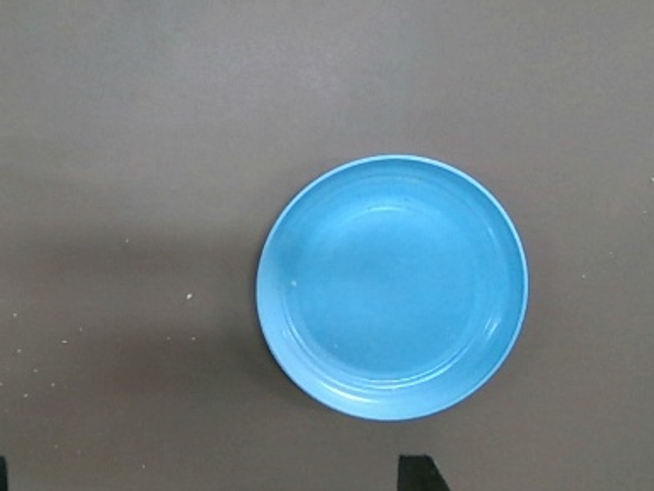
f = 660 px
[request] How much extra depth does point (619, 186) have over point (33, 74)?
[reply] 2.8 inches
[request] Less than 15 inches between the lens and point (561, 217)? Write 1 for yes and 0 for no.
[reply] 0
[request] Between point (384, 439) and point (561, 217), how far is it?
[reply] 8.7 inches
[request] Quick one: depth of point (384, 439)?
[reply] 21.2 inches
